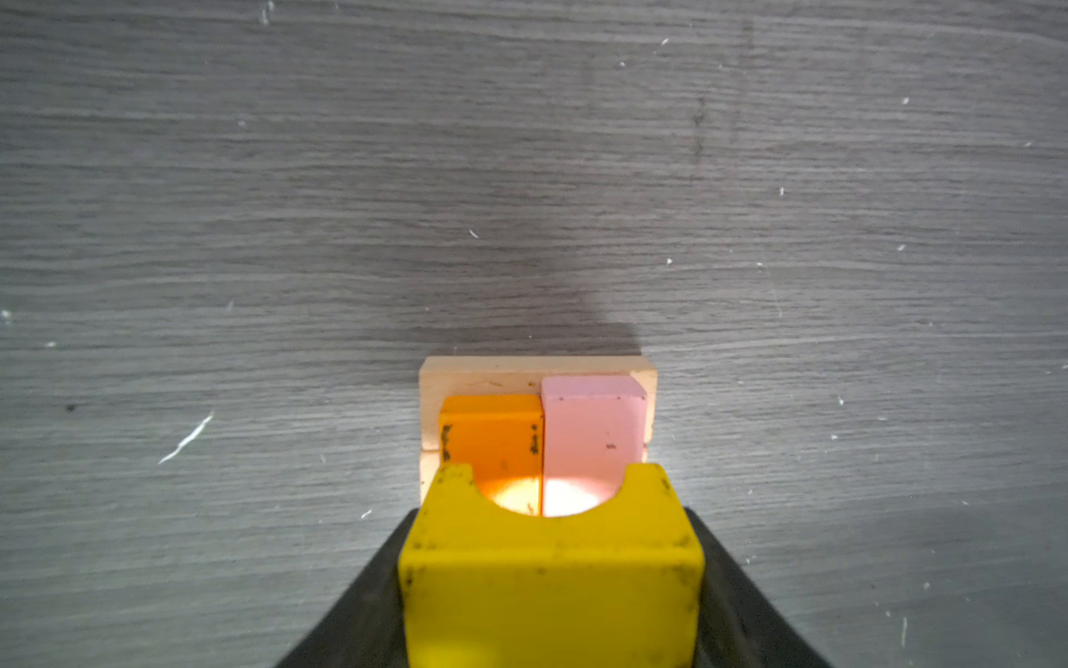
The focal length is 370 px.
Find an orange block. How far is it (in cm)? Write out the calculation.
Location: (491, 440)
Opposite edges: (441, 455), (542, 455)
Size in the image = 542 - 441 = 101 px
Real size ≈ 2.8 cm
Depth = focal length × real size / size in the image = 370 × 2.8 / 101 = 10.3 cm
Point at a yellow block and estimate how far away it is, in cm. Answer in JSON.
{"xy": [549, 578], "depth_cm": 7.0}
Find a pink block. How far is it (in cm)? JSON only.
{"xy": [590, 427], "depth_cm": 10.6}
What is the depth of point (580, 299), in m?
0.13
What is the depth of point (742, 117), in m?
0.12
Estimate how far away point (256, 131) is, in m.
0.11
